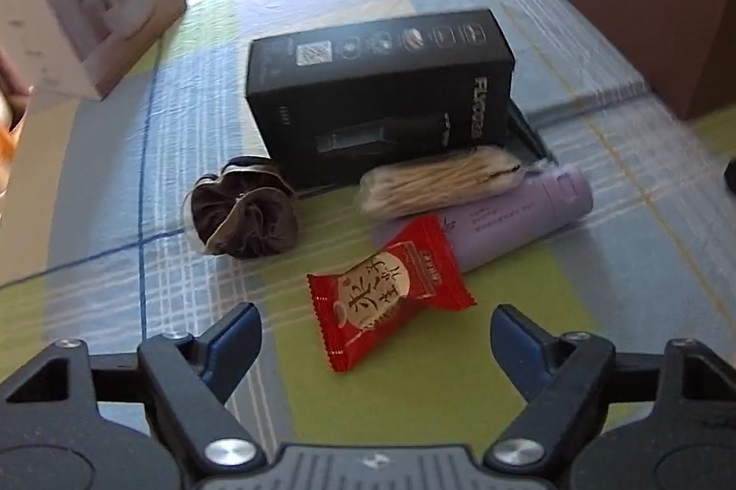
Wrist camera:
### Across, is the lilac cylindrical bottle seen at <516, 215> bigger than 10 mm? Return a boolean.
true

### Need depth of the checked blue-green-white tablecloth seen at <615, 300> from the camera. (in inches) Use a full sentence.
In this image, the depth of the checked blue-green-white tablecloth seen at <615, 300> is roughly 8.6 in.

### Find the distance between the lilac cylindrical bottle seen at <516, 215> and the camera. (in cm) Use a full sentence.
In camera coordinates, the lilac cylindrical bottle seen at <516, 215> has a depth of 23.1 cm.

